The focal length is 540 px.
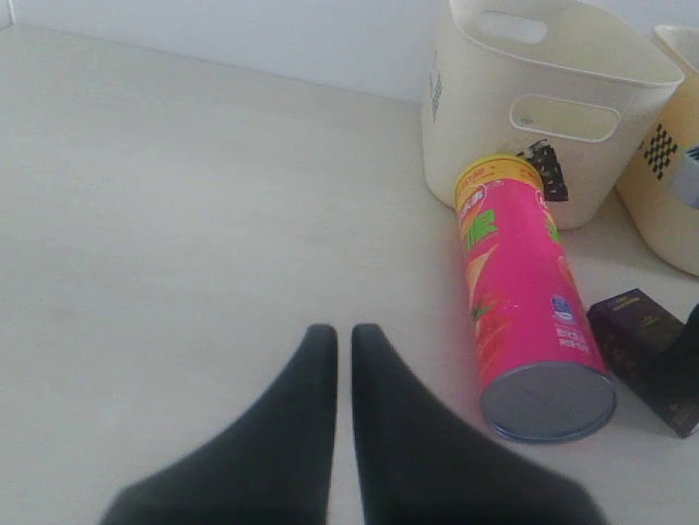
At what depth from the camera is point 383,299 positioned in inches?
14.80

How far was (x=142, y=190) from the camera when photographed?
0.43 metres

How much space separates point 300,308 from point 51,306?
150 mm

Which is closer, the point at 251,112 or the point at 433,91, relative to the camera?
the point at 433,91

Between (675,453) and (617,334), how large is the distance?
0.07 m

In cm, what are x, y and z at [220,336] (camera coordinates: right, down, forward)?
(-7.8, 6.0, 32.8)

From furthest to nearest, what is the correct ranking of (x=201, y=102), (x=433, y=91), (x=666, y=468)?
(x=201, y=102) → (x=433, y=91) → (x=666, y=468)

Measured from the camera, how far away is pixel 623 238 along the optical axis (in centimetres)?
49.0

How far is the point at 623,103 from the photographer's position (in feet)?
1.27

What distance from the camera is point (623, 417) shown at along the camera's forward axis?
1.079ft

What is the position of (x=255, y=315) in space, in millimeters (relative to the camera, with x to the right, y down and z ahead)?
(-59, 50, 345)

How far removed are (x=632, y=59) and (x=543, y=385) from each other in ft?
1.14

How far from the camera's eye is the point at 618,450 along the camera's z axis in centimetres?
31.2

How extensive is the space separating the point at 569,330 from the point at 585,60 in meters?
0.38

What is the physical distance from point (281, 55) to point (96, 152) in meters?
0.27

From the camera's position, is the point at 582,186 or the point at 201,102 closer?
the point at 582,186

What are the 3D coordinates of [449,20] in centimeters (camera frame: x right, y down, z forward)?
(8.4, -17.9, 44.5)

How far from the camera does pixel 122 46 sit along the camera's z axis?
64.6cm

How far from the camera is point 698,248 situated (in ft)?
1.44

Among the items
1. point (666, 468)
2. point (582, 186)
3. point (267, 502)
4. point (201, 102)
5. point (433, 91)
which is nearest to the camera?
point (267, 502)

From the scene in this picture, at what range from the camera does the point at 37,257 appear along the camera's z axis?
35.5 centimetres

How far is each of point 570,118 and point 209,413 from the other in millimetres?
400

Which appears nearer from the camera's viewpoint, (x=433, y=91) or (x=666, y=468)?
(x=666, y=468)
